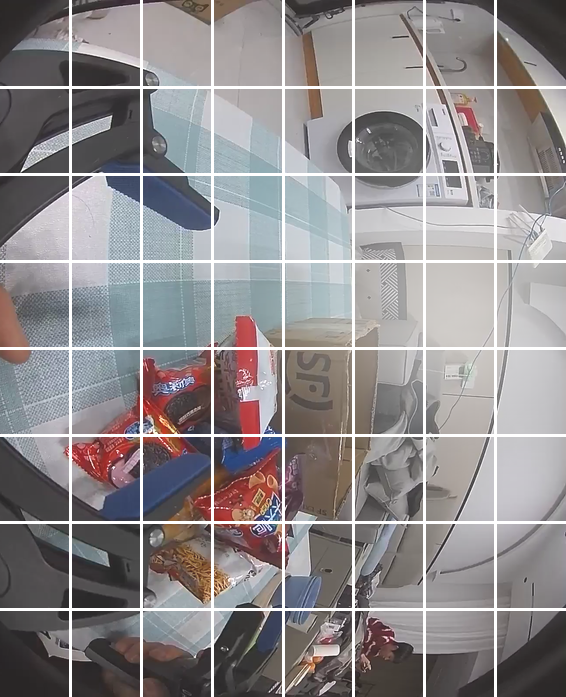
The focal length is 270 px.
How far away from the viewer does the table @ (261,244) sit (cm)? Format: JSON {"estimate_cm": 27.9}
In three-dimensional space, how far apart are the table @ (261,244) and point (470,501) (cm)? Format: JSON {"estimate_cm": 268.6}
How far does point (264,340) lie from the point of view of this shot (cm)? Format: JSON {"estimate_cm": 18.6}
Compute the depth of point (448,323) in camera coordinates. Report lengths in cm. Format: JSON {"estimate_cm": 162.6}
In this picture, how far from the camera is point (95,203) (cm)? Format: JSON {"estimate_cm": 12.0}
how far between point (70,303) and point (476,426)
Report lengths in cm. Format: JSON {"estimate_cm": 225.6}
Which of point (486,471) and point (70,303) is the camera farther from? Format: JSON {"estimate": "point (486,471)"}
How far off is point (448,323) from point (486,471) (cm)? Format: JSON {"estimate_cm": 134.5}
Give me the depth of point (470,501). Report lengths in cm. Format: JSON {"estimate_cm": 171.0}
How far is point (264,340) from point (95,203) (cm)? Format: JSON {"estimate_cm": 15.3}
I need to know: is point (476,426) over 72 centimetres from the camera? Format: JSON {"estimate": true}
